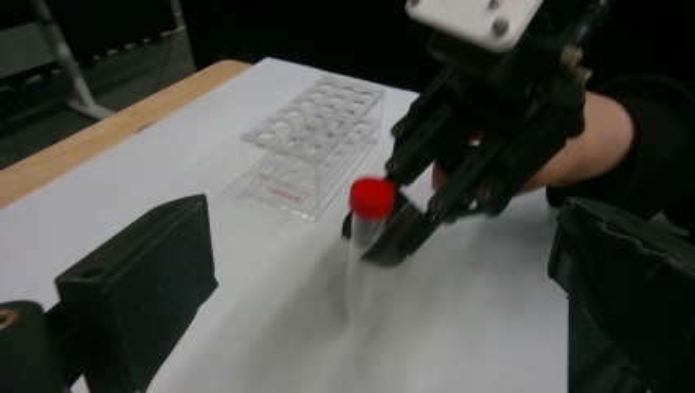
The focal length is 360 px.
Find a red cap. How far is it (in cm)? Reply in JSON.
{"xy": [372, 194], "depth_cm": 16.7}
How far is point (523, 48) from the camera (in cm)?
14.8
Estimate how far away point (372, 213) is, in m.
0.17
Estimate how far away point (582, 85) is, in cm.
16.0
